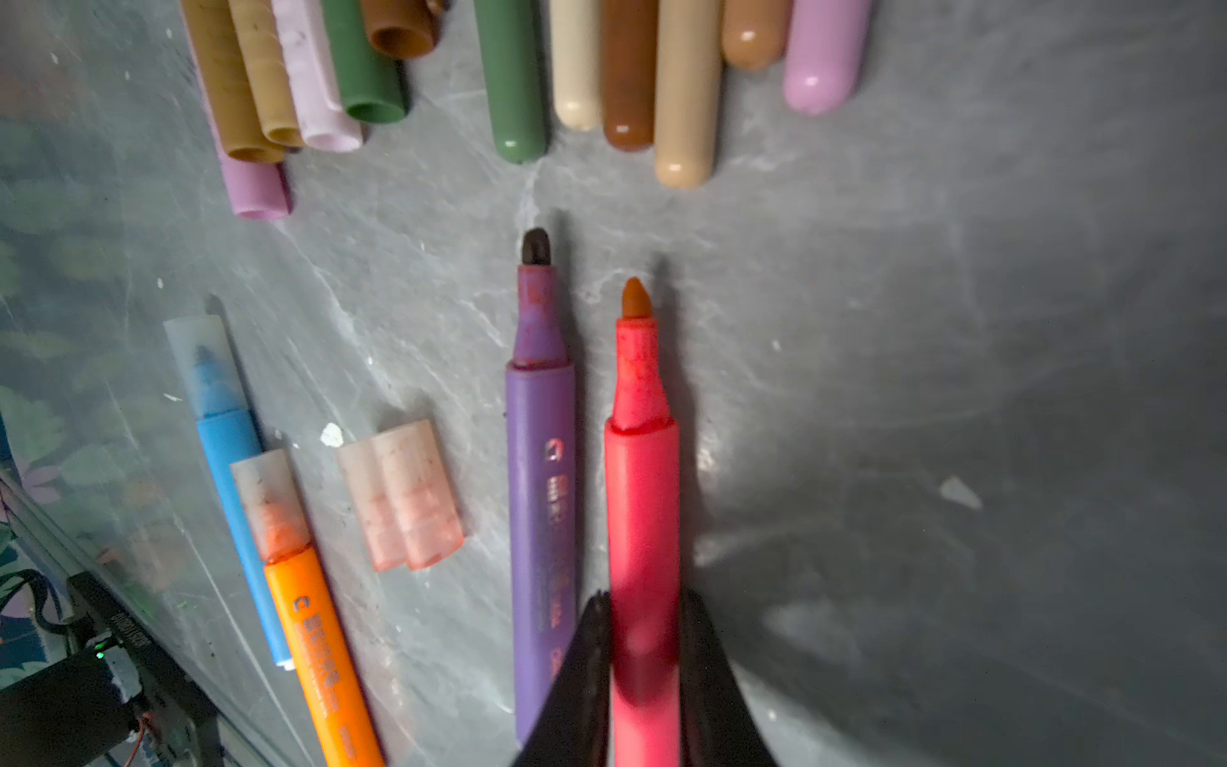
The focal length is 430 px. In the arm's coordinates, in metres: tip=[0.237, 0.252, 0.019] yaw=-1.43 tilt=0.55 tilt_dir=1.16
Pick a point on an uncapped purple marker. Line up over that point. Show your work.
Uncapped purple marker: pixel (540, 465)
Spot straight below the gripper: (635, 614)
Error right in the picture: about -0.019 m
Error up in the picture: about 0.031 m
Picture right, in the arm's axes = (cos(yaw), sin(yaw)) = (cos(-1.43), sin(-1.43)) = (0.140, -0.990)
Picture up, in the arm's axes = (-sin(yaw), cos(yaw)) = (0.990, 0.140)
Move = error right * picture right + error up * picture up = -0.019 * (0.140, -0.990) + 0.031 * (0.990, 0.140) = (0.028, 0.023) m
Goal = tip + move = (0.237, 0.252) + (0.028, 0.023) = (0.265, 0.275) m
Length of the move = sqrt(0.028^2 + 0.023^2) = 0.036 m
Lined up before moving (within 0.02 m)? 0.036 >= 0.02, so no
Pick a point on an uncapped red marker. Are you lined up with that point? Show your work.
Uncapped red marker: pixel (640, 477)
Spot straight below the gripper: (635, 614)
Error right in the picture: about 0.005 m
Error up in the picture: about 0.034 m
Picture right, in the arm's axes = (cos(yaw), sin(yaw)) = (cos(-1.43), sin(-1.43)) = (0.140, -0.990)
Picture up, in the arm's axes = (-sin(yaw), cos(yaw)) = (0.990, 0.140)
Move = error right * picture right + error up * picture up = 0.005 * (0.140, -0.990) + 0.034 * (0.990, 0.140) = (0.034, 0.000) m
Goal = tip + move = (0.237, 0.252) + (0.034, 0.000) = (0.271, 0.252) m
Length of the move = sqrt(0.034^2 + 0.000^2) = 0.034 m
Lined up (within 0.02 m)? 0.034 >= 0.02, so no
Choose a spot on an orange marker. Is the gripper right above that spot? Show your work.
Orange marker: pixel (317, 636)
Spot straight below the gripper: (635, 614)
Error right in the picture: about -0.134 m
Error up in the picture: about -0.056 m
Picture right, in the arm's axes = (cos(yaw), sin(yaw)) = (cos(-1.43), sin(-1.43)) = (0.140, -0.990)
Picture up, in the arm's axes = (-sin(yaw), cos(yaw)) = (0.990, 0.140)
Move = error right * picture right + error up * picture up = -0.134 * (0.140, -0.990) + (-0.056) * (0.990, 0.140) = (-0.074, 0.125) m
Goal = tip + move = (0.237, 0.252) + (-0.074, 0.125) = (0.163, 0.377) m
Length of the move = sqrt((-0.074)^2 + 0.125^2) = 0.145 m
Lined up (within 0.02 m)? 0.145 >= 0.02, so no
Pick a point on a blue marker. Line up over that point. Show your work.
Blue marker: pixel (229, 457)
Spot straight below the gripper: (635, 614)
Error right in the picture: about -0.168 m
Error up in the picture: about 0.008 m
Picture right, in the arm's axes = (cos(yaw), sin(yaw)) = (cos(-1.43), sin(-1.43)) = (0.140, -0.990)
Picture up, in the arm's axes = (-sin(yaw), cos(yaw)) = (0.990, 0.140)
Move = error right * picture right + error up * picture up = -0.168 * (0.140, -0.990) + 0.008 * (0.990, 0.140) = (-0.016, 0.167) m
Goal = tip + move = (0.237, 0.252) + (-0.016, 0.167) = (0.221, 0.419) m
Length of the move = sqrt((-0.016)^2 + 0.167^2) = 0.168 m
Lined up before moving (within 0.02 m)? 0.168 >= 0.02, so no
